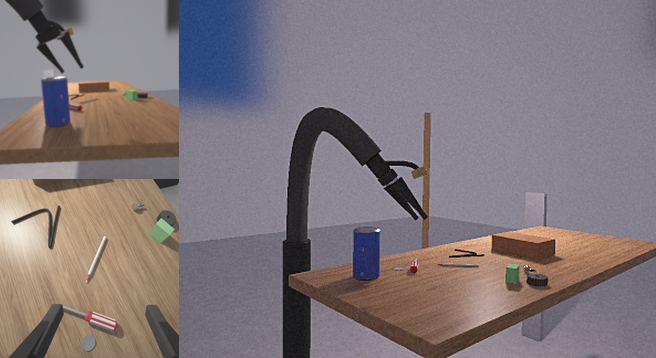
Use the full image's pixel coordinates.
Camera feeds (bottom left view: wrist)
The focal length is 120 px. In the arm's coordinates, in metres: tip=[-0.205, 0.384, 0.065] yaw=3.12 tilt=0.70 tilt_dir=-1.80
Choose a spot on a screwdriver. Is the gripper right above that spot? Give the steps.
Screwdriver: pixel (96, 319)
Where the gripper would land if lowered vertically: (92, 308)
Offset right in the picture: about 0.005 m
Offset up in the picture: about -0.018 m
Picture right, in the arm's axes = (cos(yaw), sin(yaw)) = (cos(3.12), sin(3.12)) = (-1.000, 0.022)
Picture up, in the arm's axes = (-sin(yaw), cos(yaw)) = (-0.022, -1.000)
Move = offset right * picture right + offset up * picture up = 0.005 * (-1.000, 0.022) + (-0.018) * (-0.022, -1.000) = (-0.005, 0.018) m
New position = tip + move = (-0.205, 0.384) + (-0.005, 0.018) = (-0.210, 0.402) m
Distance to move = sqrt((-0.005)^2 + 0.018^2) = 0.019 m
Lined up (within 0.02 m)? 0.019 < 0.02, so yes
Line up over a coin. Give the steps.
Coin: pixel (88, 342)
Where the gripper would land if lowered vertically: (92, 308)
Offset right in the picture: about -0.006 m
Offset up in the picture: about -0.059 m
Picture right, in the arm's axes = (cos(yaw), sin(yaw)) = (cos(3.12), sin(3.12)) = (-1.000, 0.022)
Picture up, in the arm's axes = (-sin(yaw), cos(yaw)) = (-0.022, -1.000)
Move = offset right * picture right + offset up * picture up = -0.006 * (-1.000, 0.022) + (-0.059) * (-0.022, -1.000) = (0.007, 0.059) m
New position = tip + move = (-0.205, 0.384) + (0.007, 0.059) = (-0.198, 0.443) m
Distance to move = sqrt(0.007^2 + 0.059^2) = 0.059 m
Lined up to begin with (within 0.02 m)? 0.059 >= 0.02, so no
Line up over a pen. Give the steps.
Pen: pixel (96, 258)
Where the gripper would land if lowered vertically: (92, 308)
Offset right in the picture: about 0.004 m
Offset up in the picture: about 0.103 m
Picture right, in the arm's axes = (cos(yaw), sin(yaw)) = (cos(3.12), sin(3.12)) = (-1.000, 0.022)
Picture up, in the arm's axes = (-sin(yaw), cos(yaw)) = (-0.022, -1.000)
Move = offset right * picture right + offset up * picture up = 0.004 * (-1.000, 0.022) + 0.103 * (-0.022, -1.000) = (-0.006, -0.103) m
New position = tip + move = (-0.205, 0.384) + (-0.006, -0.103) = (-0.211, 0.281) m
Distance to move = sqrt((-0.006)^2 + (-0.103)^2) = 0.103 m
Lined up to begin with (within 0.02 m)? 0.103 >= 0.02, so no
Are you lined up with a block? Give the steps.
Block: pixel (161, 230)
Where the gripper would land if lowered vertically: (92, 308)
Offset right in the picture: about 0.155 m
Offset up in the picture: about 0.175 m
Picture right, in the arm's axes = (cos(yaw), sin(yaw)) = (cos(3.12), sin(3.12)) = (-1.000, 0.022)
Picture up, in the arm's axes = (-sin(yaw), cos(yaw)) = (-0.022, -1.000)
Move = offset right * picture right + offset up * picture up = 0.155 * (-1.000, 0.022) + 0.175 * (-0.022, -1.000) = (-0.159, -0.172) m
New position = tip + move = (-0.205, 0.384) + (-0.159, -0.172) = (-0.364, 0.212) m
Distance to move = sqrt((-0.159)^2 + (-0.172)^2) = 0.234 m
Lined up (within 0.02 m)? 0.234 >= 0.02, so no
